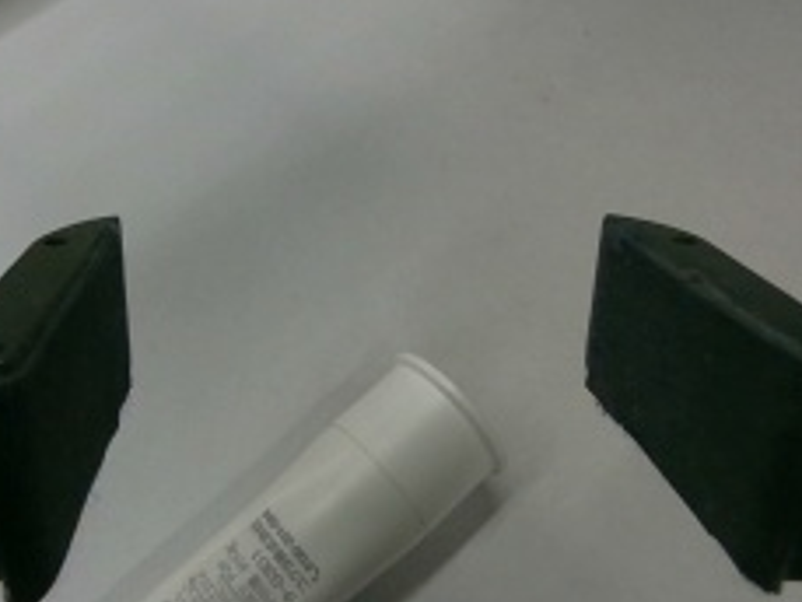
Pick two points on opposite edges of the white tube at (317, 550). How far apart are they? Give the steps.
True size ~ 2.1 cm
Endpoints: (264, 491), (356, 592)
Apparent size = sqrt((356 - 264)**2 + (592 - 491)**2) = 137 px
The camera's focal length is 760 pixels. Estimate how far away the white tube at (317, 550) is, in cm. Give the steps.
Depth = focal length * true size / apparent size = 760 * 2.1 / 137 = 11.6 cm
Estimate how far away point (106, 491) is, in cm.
14.7
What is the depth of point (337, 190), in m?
0.18
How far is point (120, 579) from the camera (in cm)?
13.8
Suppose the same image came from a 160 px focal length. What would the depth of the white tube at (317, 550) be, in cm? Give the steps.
Depth = focal length * true size / apparent size = 160 * 2.1 / 137 = 2.5 cm
